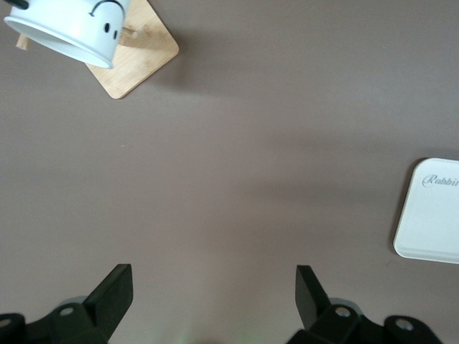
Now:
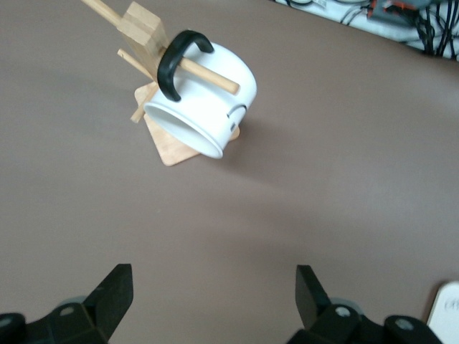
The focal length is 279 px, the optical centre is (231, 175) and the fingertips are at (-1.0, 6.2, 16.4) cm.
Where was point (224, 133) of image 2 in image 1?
[99, 37]
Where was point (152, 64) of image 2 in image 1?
out of view
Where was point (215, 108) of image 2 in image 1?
[74, 8]
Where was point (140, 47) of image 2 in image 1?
out of view
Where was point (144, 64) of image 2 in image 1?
out of view
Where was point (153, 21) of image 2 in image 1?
out of view
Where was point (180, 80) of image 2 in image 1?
out of view
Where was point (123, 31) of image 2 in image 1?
out of view
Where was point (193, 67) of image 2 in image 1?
out of view
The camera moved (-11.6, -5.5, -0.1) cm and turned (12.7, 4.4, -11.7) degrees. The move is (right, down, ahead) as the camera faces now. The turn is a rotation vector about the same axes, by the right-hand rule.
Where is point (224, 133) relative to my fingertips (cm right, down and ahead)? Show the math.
Match in image 1: (99, 37)
Lens distortion: small
Without the rotation = (99, 37) rotated by (-12.7, -4.4, 11.7) degrees = (109, 80)
Shift in x = 109 - 224 = -115 px
Pixels from centre = 109 - 231 = -122 px
Depth = (focal length × move right - pixels from centre × move ahead) / shift = (279 × (-11.6) - (-122) × (-0.1)) / (-115) = (-3236.4 - 12.2) / (-115) = -3248.6 / (-115) = 28.2 cm
Right of the camera = (x - centre x) × depth / focal length = (224 - 231) × 28.2 / 279 = -0.7 cm
Down from the camera = (y - centre y) × depth / focal length = (133 - 175) × 28.2 / 279 = -4.2 cm
From the fingertips = (right, down, depth) - fingertips = (-0.7, -4.2, 28.2) - (-1.0, 6.2, 16.4) = (0.3, -10.4, 11.8) cm
Is that point where the fingertips would close? no
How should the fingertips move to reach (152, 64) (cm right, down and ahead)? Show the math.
Match in image 1: out of view, so can't triangulate
Estimated depth ≈ 24.9 cm
Right of the camera = (x - centre x) × depth / focal length = (152 - 231) × 24.9 / 279 = -7.1 cm
Down from the camera = (y - centre y) × depth / focal length = (64 - 175) × 24.9 / 279 = -9.9 cm
From the fingertips = (right, down, depth) - fingertips = (-7.1, -9.9, 24.9) - (-1.0, 6.2, 16.4) = (-6.1, -16.1, 8.5) cm
Is that point where the fingertips would close? no
